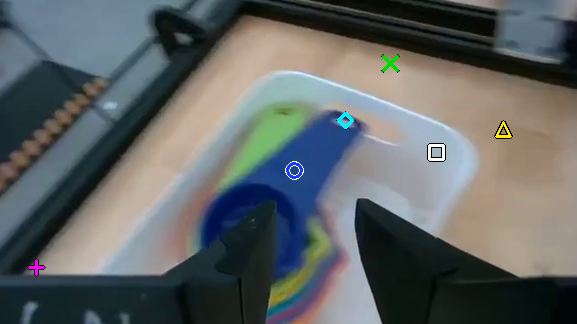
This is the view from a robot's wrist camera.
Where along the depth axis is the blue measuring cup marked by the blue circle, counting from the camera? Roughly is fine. ~17 centimeters
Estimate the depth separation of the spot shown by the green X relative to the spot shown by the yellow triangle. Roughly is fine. ~5 centimeters
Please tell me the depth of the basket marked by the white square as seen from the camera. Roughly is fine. ~17 centimeters
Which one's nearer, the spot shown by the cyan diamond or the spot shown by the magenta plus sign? The spot shown by the cyan diamond
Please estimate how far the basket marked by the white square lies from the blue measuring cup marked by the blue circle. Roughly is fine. ~8 centimeters
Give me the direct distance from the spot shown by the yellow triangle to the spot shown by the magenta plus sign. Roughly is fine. ~38 centimeters
